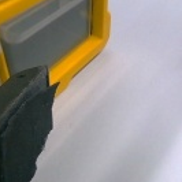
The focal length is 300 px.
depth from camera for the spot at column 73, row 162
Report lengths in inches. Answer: 10.4 inches
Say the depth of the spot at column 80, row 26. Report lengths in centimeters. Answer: 30.9 centimeters
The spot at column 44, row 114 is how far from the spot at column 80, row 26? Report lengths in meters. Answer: 0.224 meters
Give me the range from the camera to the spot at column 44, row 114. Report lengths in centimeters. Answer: 9.8 centimeters
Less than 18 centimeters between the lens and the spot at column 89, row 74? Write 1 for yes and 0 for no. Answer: 0
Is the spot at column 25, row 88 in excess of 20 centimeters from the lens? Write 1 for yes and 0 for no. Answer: 0
